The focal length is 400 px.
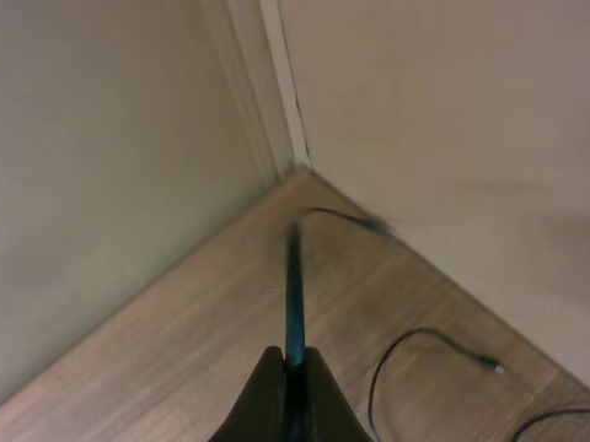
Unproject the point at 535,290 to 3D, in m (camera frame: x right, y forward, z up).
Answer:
(0.211, 0.348, -0.061)

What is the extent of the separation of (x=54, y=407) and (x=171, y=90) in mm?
382

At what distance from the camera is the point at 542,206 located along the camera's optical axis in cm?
28.2

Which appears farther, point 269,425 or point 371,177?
point 371,177

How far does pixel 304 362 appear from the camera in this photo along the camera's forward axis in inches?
3.22

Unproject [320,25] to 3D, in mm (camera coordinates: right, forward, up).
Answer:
(22, 346, 171)

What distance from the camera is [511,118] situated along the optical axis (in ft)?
0.831

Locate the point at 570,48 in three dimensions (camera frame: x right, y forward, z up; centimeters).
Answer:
(13.9, 19.9, 8.7)

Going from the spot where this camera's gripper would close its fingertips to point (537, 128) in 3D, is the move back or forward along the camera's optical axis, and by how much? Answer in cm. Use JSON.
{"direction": "forward", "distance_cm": 14.9}

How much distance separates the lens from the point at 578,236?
0.273 metres

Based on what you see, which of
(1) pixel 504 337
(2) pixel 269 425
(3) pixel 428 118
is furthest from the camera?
(1) pixel 504 337

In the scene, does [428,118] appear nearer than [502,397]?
Yes

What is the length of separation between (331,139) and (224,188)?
0.503 feet

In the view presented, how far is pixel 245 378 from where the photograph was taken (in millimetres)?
438

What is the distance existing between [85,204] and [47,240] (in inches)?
2.02

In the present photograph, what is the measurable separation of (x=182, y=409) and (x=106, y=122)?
30.7cm

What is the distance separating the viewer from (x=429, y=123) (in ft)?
1.047

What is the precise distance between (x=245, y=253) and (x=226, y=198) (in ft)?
0.260

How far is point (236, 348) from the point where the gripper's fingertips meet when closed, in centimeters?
38.5

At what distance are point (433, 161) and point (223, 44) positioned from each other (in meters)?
0.230

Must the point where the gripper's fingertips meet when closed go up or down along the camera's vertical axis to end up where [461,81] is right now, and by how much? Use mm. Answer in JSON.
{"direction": "up", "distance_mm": 128}

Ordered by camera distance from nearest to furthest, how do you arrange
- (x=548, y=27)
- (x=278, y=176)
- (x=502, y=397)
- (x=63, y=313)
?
(x=548, y=27)
(x=502, y=397)
(x=63, y=313)
(x=278, y=176)

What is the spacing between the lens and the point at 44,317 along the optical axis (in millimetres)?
454

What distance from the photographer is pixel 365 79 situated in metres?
0.347

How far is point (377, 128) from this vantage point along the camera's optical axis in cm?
37.9

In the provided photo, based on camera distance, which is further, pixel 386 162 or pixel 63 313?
pixel 63 313

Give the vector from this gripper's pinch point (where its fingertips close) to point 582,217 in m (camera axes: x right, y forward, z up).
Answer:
(0.189, 0.166, 0.037)
